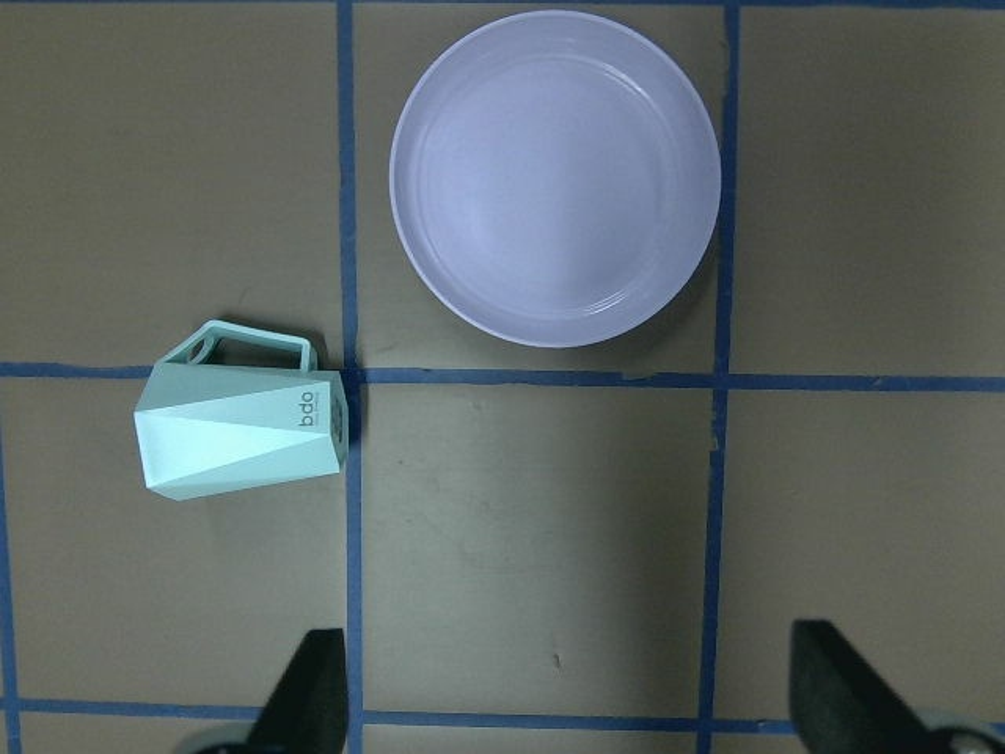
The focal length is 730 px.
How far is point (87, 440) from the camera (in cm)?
48.9
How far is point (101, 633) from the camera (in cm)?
50.3
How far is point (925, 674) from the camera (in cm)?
49.7
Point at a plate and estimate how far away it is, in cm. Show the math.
Location: (556, 179)
Edges: (390, 179), (719, 179)
Size in the image = 719 - 390 = 329 px
Physical size ~ 19.9 cm
Distance = focal length * physical size / size in the image = 730 * 19.9 / 329 = 44.2 cm
